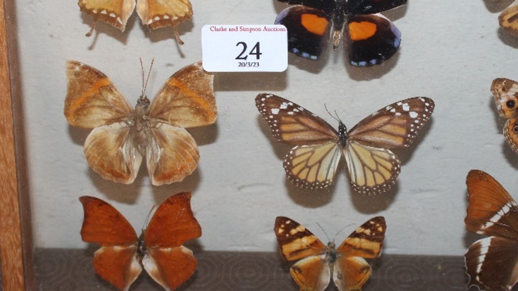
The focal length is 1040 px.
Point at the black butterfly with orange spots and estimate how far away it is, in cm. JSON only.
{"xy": [339, 10], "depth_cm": 51.9}
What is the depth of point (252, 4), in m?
0.528
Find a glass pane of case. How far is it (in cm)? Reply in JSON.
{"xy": [349, 95], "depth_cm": 54.2}
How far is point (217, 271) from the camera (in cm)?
56.5
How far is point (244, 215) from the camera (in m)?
0.568
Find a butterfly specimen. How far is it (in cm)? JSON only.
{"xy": [345, 142], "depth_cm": 53.1}
